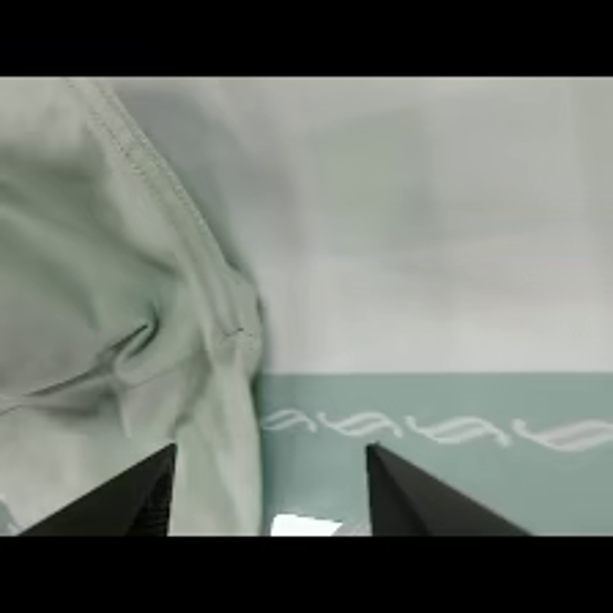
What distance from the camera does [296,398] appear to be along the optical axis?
0.247 meters

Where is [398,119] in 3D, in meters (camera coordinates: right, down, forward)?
(0.040, -0.067, 0.191)

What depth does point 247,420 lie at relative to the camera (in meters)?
0.263

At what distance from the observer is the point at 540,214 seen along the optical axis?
0.176 m

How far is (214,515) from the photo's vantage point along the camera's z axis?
0.291 m

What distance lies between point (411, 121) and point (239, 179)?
0.068 meters

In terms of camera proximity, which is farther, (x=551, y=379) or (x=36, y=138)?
(x=36, y=138)

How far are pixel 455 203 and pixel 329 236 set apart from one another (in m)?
0.045

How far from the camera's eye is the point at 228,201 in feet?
0.774

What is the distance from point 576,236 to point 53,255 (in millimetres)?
205

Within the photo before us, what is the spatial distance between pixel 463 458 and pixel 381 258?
0.073 m

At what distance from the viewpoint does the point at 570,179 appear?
0.170m

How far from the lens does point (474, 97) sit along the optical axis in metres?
0.177

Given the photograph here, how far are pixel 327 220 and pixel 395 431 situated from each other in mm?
79

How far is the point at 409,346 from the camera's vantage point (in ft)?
0.696

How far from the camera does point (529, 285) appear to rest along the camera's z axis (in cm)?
18.4

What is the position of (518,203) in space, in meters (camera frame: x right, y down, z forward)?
(0.072, -0.039, 0.179)

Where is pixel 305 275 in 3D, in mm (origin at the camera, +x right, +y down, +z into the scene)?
(14, -24, 227)

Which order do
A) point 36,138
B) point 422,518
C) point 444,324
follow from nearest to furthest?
point 422,518
point 444,324
point 36,138

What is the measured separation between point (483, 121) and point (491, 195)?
0.068 feet

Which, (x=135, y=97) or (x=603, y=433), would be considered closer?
(x=603, y=433)

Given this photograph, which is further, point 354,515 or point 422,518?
point 354,515

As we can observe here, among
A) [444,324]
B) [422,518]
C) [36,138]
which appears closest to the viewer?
[422,518]
